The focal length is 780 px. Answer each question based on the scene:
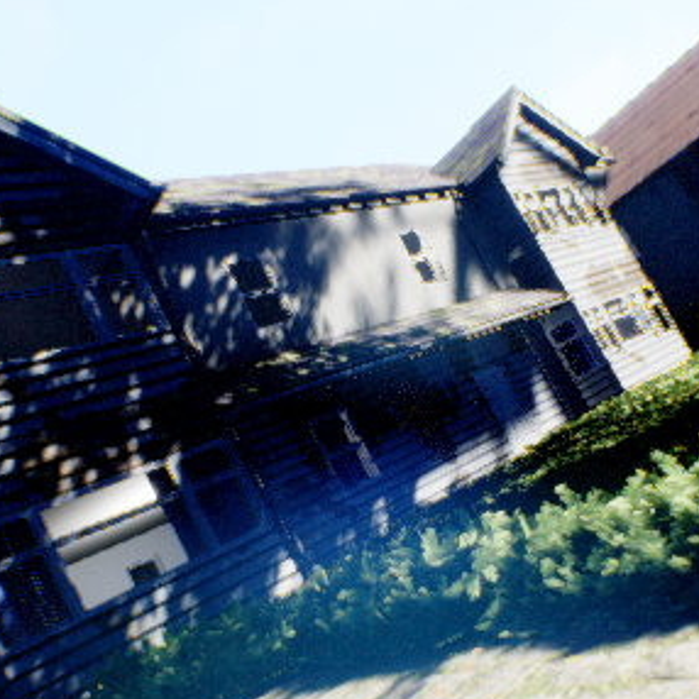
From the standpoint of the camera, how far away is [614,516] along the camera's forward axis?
441 cm

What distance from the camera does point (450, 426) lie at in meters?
16.7

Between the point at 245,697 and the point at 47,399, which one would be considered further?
the point at 47,399

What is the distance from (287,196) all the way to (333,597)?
13.0 meters

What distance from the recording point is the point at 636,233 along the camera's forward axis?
103 ft

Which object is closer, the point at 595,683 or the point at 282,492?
the point at 595,683

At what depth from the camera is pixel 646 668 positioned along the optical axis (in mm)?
3395

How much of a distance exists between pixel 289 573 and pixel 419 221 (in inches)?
418

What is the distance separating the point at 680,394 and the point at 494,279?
8187 millimetres

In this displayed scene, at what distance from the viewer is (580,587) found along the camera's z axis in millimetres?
4323

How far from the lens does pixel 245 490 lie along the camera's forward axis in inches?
471

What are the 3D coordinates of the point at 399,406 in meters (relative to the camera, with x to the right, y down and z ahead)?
(1.07, 1.25, 16.11)

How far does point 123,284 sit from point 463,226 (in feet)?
31.5

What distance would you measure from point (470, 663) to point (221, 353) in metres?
10.3

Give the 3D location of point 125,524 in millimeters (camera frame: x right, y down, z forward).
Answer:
(-5452, 4371, 19264)

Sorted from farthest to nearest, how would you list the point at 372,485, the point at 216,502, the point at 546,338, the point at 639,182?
the point at 639,182, the point at 546,338, the point at 372,485, the point at 216,502

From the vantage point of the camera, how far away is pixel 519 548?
492cm

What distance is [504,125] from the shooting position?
2057 centimetres

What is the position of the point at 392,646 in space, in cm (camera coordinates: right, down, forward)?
(33, 223, 564)

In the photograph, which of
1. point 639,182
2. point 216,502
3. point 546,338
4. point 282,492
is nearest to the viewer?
point 216,502

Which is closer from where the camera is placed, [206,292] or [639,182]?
[206,292]

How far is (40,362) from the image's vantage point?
11.1 meters

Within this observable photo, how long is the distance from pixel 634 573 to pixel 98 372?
893 centimetres
